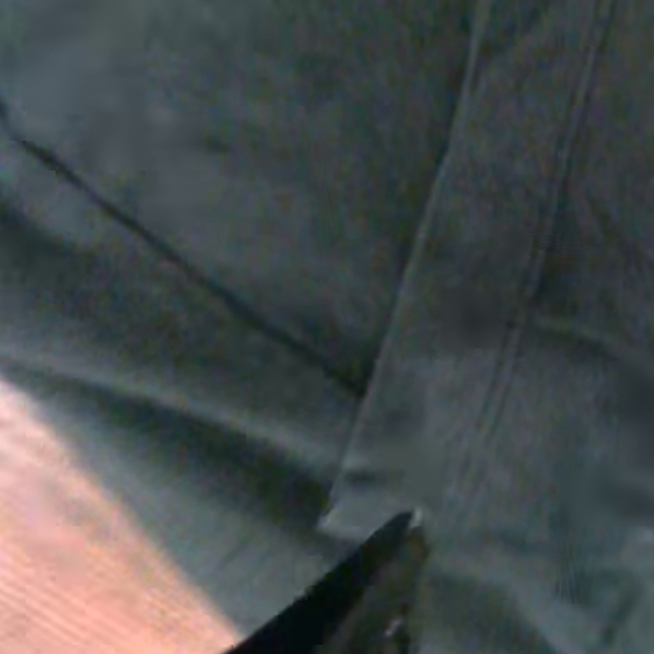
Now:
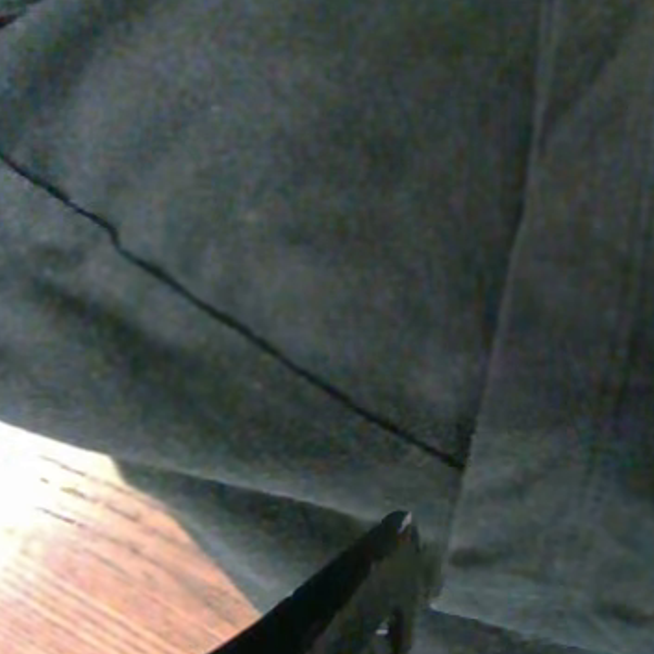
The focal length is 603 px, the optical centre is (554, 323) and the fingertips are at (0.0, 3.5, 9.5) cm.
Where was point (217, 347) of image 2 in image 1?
[115, 248]
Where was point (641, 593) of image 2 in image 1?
[528, 521]
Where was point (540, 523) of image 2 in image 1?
[436, 450]
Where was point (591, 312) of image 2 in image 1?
[505, 249]
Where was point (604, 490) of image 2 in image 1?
[501, 422]
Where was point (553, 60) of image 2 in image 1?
[490, 2]
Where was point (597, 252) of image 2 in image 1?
[516, 194]
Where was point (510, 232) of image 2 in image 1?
[434, 166]
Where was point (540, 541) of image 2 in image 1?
[434, 467]
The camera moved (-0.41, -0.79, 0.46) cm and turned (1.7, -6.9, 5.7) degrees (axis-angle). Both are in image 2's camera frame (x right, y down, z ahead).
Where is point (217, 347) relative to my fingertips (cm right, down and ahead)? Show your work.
In image 1: (115, 248)
Lens distortion: small
Without the rotation = (115, 248) rotated by (-1.7, 6.9, -5.7) degrees = (214, 308)
Disparity in y = 308 - 347 = -39 px
Pixels from centre = 308 - 323 = -15 px
Depth = (focal length × move down - pixels from centre × move ahead) / disparity = (603 × (-0.79) - (-15) × 0.46) / (-39) = (-476.37 - (-6.9)) / (-39) = -469.47 / (-39) = 12.0 cm
Right of the camera = (x - centre x) × depth / focal length = (217 - 554) × 12.0 / 603 = -6.7 cm
Down from the camera = (y - centre y) × depth / focal length = (347 - 323) × 12.0 / 603 = 0.5 cm
From the fingertips = (right, down, depth) - fingertips = (-6.7, 0.5, 12.0) - (0.0, 3.5, 9.5) = (-6.7, -3.0, 2.5) cm
Between the fingers? no
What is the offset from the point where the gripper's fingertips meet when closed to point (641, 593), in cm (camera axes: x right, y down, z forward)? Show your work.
In image 1: (528, 521)
Lens distortion: small
Without the rotation = (528, 521) rotated by (-1.7, 6.9, -5.7) degrees = (622, 540)
Disparity in y = 540 - 593 = -53 px
Pixels from centre = 540 - 323 = 217 px
Depth = (focal length × move down - pixels from centre × move ahead) / disparity = (603 × (-0.79) - 217 × 0.46) / (-53) = (-476.37 - 99.82) / (-53) = -576.19 / (-53) = 10.9 cm
Right of the camera = (x - centre x) × depth / focal length = (641 - 554) × 10.9 / 603 = 1.6 cm
Down from the camera = (y - centre y) × depth / focal length = (593 - 323) × 10.9 / 603 = 4.9 cm
From the fingertips = (right, down, depth) - fingertips = (1.6, 4.9, 10.9) - (0.0, 3.5, 9.5) = (1.6, 1.4, 1.4) cm
Between the fingers? no
